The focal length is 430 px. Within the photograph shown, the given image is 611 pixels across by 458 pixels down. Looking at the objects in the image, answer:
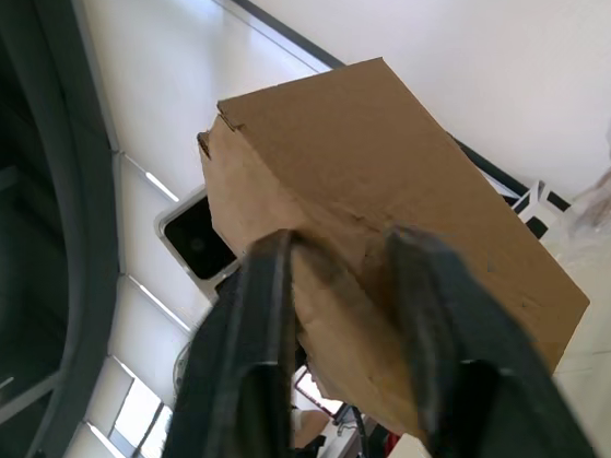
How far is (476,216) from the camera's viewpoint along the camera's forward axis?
12.3 centimetres

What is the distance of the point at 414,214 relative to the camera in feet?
0.378

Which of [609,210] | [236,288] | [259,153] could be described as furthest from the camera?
[609,210]

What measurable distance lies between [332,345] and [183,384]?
5.4 cm

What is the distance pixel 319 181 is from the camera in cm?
10.9

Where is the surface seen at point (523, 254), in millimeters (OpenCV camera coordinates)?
(63, 7, 122)

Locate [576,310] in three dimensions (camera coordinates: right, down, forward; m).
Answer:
(0.076, 0.023, 0.118)

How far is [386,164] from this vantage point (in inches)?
4.80

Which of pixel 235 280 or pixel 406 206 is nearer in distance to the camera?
pixel 235 280

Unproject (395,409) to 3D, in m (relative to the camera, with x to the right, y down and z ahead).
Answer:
(0.020, 0.040, 0.095)

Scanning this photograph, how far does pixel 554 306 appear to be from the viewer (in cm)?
11.6

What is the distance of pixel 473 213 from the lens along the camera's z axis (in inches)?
4.87

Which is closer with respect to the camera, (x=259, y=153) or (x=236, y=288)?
(x=236, y=288)

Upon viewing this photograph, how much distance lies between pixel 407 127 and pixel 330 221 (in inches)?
1.97

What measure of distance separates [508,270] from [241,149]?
8.0 cm

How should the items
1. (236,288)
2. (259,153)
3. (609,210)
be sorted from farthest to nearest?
(609,210) > (259,153) > (236,288)

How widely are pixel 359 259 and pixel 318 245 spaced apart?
1.0 centimetres

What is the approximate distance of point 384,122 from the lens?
0.131 m

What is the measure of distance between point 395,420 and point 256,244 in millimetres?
51

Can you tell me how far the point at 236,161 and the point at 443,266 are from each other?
64 millimetres

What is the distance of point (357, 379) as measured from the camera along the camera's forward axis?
106 millimetres

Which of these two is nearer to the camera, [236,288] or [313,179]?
[236,288]

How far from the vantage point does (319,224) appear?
0.333 feet
